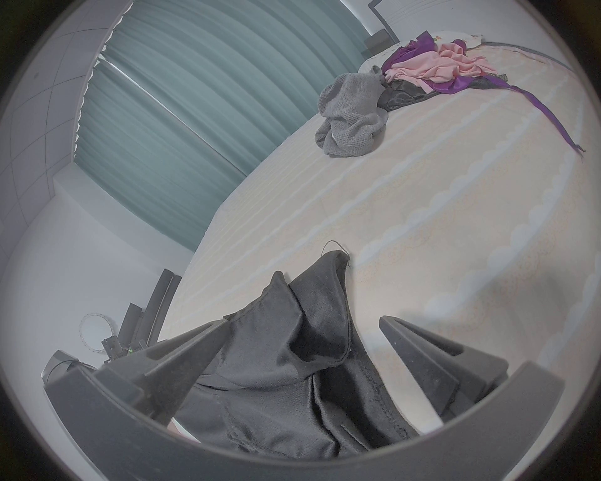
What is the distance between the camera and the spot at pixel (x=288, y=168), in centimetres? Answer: The camera sees the spot at pixel (x=288, y=168) at a depth of 51.1 cm.
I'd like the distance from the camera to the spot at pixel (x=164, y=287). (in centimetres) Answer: The distance from the camera to the spot at pixel (x=164, y=287) is 171.8 cm.
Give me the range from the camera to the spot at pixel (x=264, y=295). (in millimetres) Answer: Measured from the camera, the spot at pixel (x=264, y=295) is 205 mm away.
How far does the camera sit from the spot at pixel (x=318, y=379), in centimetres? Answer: In this image, the depth of the spot at pixel (x=318, y=379) is roughly 10.0 cm.
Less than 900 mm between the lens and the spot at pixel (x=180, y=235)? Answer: no
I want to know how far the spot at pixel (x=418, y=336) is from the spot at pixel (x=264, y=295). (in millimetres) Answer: The vector from the spot at pixel (x=418, y=336) to the spot at pixel (x=264, y=295) has a length of 181 mm.
